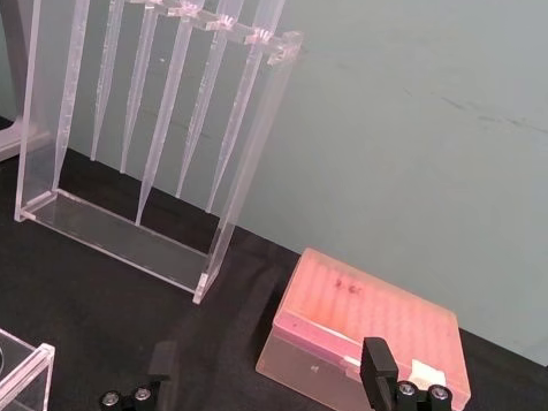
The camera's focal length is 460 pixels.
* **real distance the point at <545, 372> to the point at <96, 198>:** 417 mm
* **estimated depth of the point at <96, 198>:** 386 mm
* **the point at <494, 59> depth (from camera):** 593 mm
